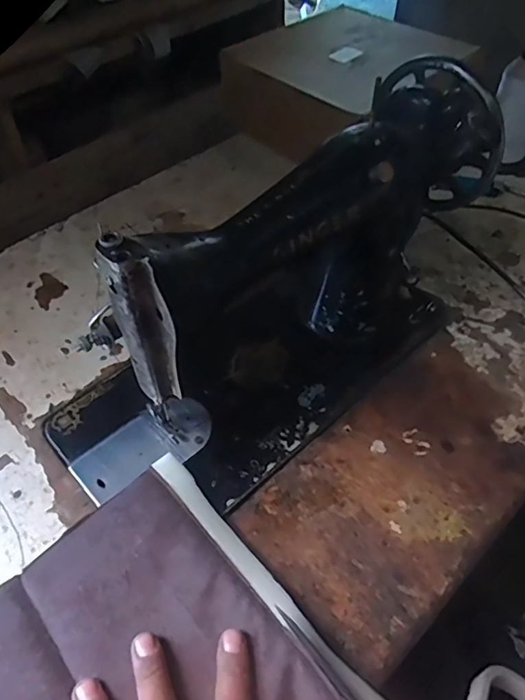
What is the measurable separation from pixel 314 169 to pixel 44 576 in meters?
0.348

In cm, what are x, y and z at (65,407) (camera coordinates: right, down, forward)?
(-17.6, 5.2, 46.4)

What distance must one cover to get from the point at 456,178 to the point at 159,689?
1.516ft

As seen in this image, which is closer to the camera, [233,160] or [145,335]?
[145,335]

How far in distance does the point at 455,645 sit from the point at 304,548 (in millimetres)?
774

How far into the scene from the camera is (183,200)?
662 mm

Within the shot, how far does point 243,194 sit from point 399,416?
36.5cm

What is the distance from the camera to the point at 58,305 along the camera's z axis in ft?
1.804

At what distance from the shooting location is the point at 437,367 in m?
0.484

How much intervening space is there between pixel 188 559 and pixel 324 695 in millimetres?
120

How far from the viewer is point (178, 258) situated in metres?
0.320

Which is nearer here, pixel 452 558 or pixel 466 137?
pixel 452 558

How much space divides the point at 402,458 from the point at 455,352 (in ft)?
0.435

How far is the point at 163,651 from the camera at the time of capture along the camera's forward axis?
32.3 centimetres

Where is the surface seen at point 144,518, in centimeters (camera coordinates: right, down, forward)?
(-8.6, 12.3, 37.7)

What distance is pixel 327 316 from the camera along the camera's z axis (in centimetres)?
50.4

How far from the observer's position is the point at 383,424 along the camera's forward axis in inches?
17.57

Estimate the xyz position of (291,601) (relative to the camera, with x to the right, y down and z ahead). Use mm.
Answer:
(19, 167, 344)

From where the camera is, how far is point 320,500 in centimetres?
40.3

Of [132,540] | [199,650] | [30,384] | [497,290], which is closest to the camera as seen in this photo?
[199,650]

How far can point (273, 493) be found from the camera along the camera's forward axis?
16.10 inches

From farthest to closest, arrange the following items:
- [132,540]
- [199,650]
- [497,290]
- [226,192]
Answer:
[226,192] > [497,290] > [132,540] > [199,650]
